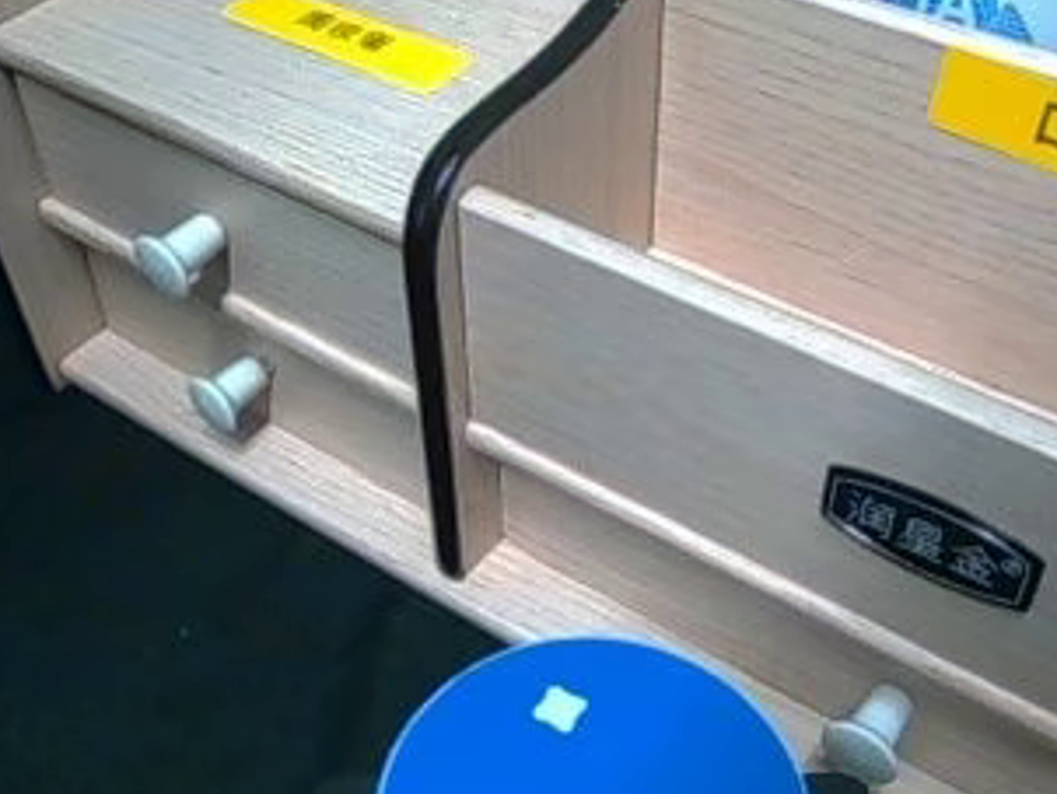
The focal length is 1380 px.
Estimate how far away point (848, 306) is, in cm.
24.1
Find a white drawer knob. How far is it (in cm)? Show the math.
Pixel: (173, 257)
Opposite edges: (149, 278), (211, 217)
Apparent span = √((211 - 149)² + (278 - 217)²) = 87 px
True span ≈ 1.6 cm
Distance = focal length × true span / apparent span = 1380 × 1.6 / 87 = 25.4 cm
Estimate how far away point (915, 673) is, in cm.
20.5
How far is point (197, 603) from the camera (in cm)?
26.0
